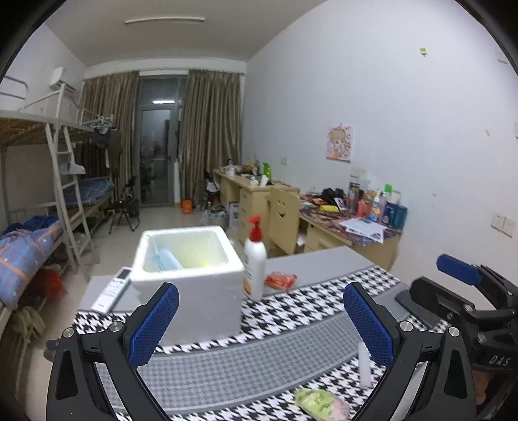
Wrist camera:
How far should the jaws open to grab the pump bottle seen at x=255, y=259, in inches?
2in
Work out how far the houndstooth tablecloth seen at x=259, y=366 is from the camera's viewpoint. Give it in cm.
28cm
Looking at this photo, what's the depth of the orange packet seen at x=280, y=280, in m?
0.50m
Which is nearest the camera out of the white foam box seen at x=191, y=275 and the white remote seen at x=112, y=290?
The white foam box
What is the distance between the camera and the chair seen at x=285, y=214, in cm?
134cm
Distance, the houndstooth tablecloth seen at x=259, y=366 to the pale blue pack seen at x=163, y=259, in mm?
273mm
